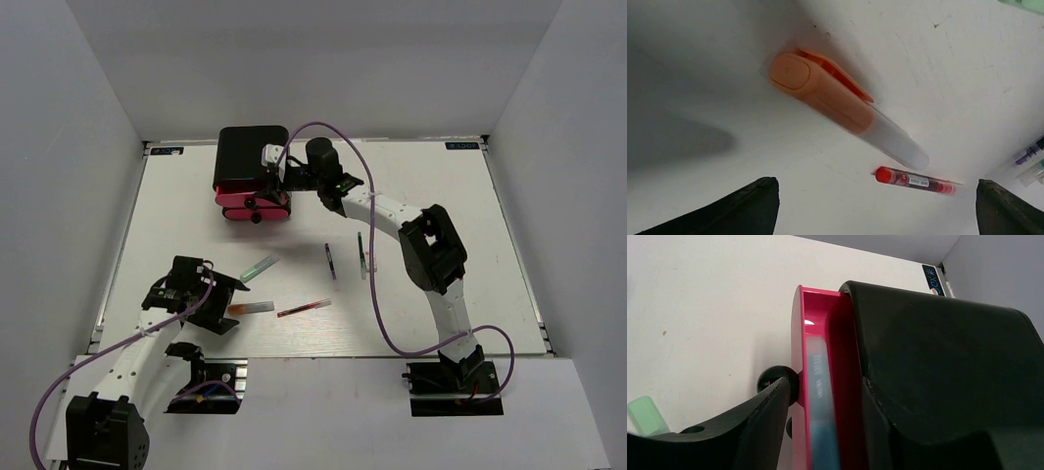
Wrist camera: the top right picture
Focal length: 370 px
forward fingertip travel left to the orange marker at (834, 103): 0.6 inches
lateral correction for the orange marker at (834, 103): left
